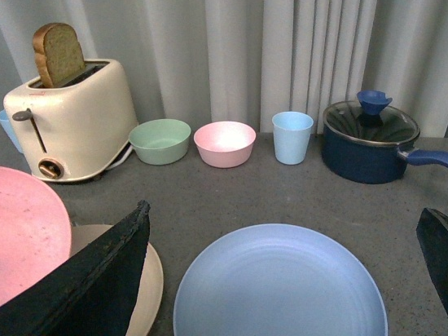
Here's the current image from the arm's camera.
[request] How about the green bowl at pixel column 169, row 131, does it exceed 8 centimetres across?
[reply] yes
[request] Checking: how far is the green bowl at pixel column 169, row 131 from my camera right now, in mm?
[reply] 677
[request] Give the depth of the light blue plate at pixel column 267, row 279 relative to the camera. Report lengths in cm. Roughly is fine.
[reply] 39
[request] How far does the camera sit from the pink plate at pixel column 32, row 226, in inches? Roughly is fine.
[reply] 12
